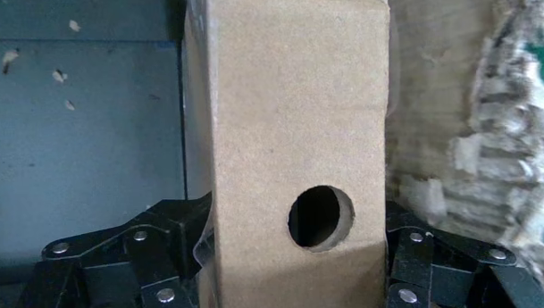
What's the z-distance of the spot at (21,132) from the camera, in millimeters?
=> 278mm
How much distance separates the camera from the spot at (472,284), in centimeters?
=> 10.7cm
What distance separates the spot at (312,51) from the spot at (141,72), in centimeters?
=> 22.7cm
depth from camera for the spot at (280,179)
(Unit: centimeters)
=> 10.4cm
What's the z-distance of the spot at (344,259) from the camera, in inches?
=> 4.4in
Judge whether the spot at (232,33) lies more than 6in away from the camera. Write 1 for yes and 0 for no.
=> 0
